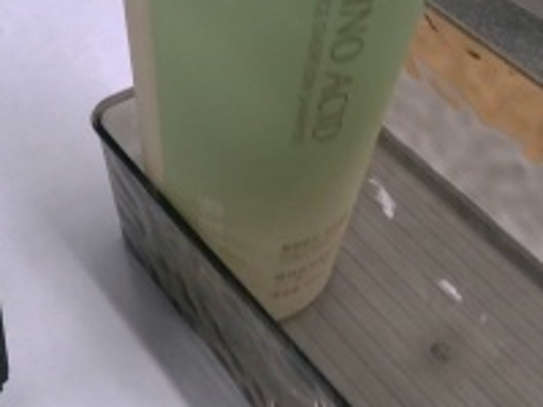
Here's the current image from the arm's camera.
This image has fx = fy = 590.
- How far off is the metal tray @ (481, 405) from the green bottle @ (278, 80) (mm)? A rough figure will do. Just the number.
= 166
- Say the depth of the green bottle @ (278, 80). Use mm. A rough figure will do. Just the number.
= 135
- Which is the more distant of the point at (47, 107) and the metal tray @ (481, 405)?
= point at (47, 107)
